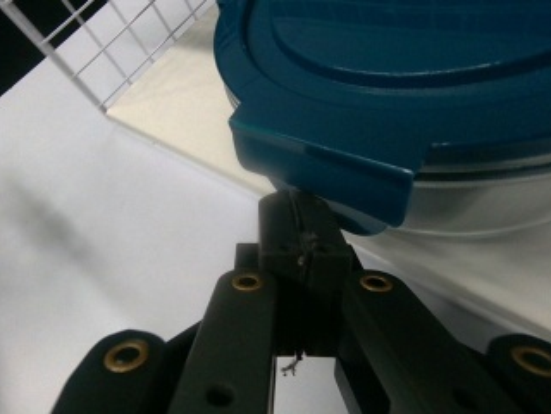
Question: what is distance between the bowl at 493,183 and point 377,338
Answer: Around 59 millimetres.

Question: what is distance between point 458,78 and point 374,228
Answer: Around 39 millimetres.

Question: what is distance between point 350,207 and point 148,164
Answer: Around 174 millimetres.

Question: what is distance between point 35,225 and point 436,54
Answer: Around 252 millimetres.

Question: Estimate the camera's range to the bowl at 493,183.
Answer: Around 97 millimetres.

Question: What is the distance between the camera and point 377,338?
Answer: Around 60 millimetres.

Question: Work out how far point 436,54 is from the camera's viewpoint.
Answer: Around 91 millimetres.

